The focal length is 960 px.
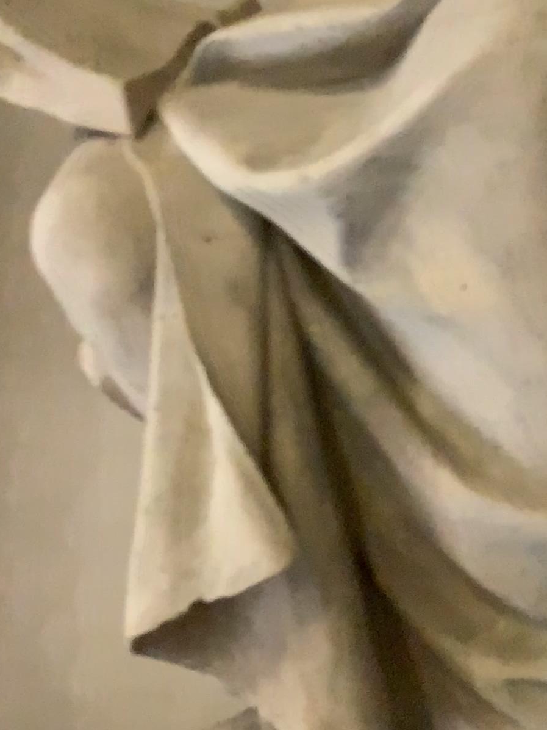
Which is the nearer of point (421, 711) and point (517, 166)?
point (517, 166)

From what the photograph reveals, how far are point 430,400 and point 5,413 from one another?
5.23 ft

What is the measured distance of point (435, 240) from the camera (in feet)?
3.40

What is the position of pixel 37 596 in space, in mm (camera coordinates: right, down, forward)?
(-607, 595, 2460)

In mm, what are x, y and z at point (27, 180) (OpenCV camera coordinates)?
(-672, -504, 2662)

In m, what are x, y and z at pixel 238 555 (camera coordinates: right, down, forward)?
(-0.04, 0.23, 1.13)

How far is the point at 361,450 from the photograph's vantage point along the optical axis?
50.1 inches

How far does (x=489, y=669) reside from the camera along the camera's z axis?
1.23 metres

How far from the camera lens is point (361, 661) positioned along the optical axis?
3.99 ft

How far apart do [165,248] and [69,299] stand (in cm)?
19

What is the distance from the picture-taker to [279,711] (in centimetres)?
123

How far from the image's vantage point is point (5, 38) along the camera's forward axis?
4.66ft

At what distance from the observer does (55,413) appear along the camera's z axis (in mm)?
2535

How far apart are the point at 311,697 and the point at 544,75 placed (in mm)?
756

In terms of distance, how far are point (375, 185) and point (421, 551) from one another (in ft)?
1.72

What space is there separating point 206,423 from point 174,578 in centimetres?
20

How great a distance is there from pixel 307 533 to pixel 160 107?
620mm

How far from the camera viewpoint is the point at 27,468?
249 cm

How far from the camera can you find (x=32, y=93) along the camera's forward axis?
1.42 m
